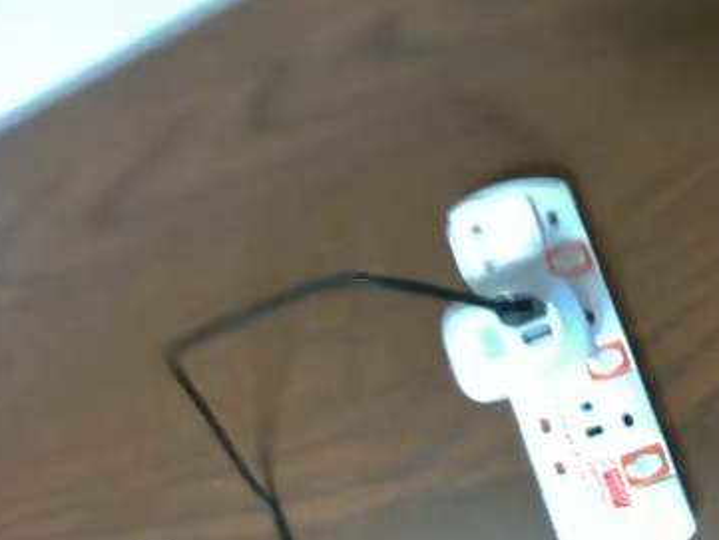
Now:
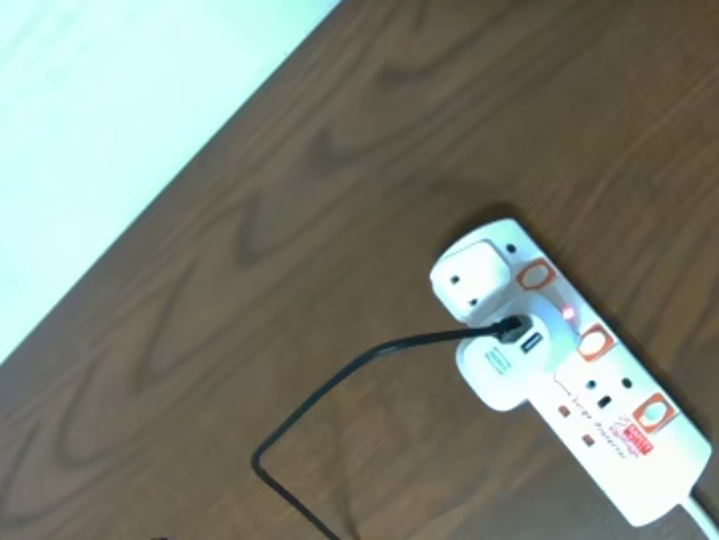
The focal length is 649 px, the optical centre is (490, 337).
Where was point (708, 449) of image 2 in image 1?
[691, 527]
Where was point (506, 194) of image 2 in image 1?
[569, 155]
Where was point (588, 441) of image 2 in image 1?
[559, 469]
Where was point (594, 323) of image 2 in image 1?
[615, 339]
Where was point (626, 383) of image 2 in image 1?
[626, 420]
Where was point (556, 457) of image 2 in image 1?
[518, 472]
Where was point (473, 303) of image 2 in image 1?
[486, 265]
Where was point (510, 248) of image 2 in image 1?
[552, 216]
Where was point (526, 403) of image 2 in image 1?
[506, 401]
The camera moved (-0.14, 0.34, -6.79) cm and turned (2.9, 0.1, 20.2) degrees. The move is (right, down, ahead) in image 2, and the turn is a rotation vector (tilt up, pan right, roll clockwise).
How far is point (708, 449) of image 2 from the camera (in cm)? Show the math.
Same point in image 1: (691, 527)
Lens distortion: small
Without the rotation = (691, 527) rotated by (-2.9, -0.1, -20.2) degrees = (752, 480)
Shift in x = 752 - 708 = 44 px
Pixels from centre = 752 - 490 = 262 px
Depth = (focal length · move right - pixels from centre · move ahead) / shift = (649 · (-0.14) - 262 · (-6.79)) / 44 = (-90.86 - (-1778.98)) / 44 = 1688.12 / 44 = 38.4 cm
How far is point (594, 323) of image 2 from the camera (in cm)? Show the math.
Same point in image 1: (615, 339)
Lens distortion: small
Without the rotation = (615, 339) rotated by (-2.9, -0.1, -20.2) degrees = (613, 328)
Shift in x = 613 - 594 = 19 px
Pixels from centre = 613 - 490 = 123 px
Depth = (focal length · move right - pixels from centre · move ahead) / shift = (649 · (-0.14) - 123 · (-6.79)) / 19 = (-90.86 - (-835.17)) / 19 = 744.31 / 19 = 39.2 cm
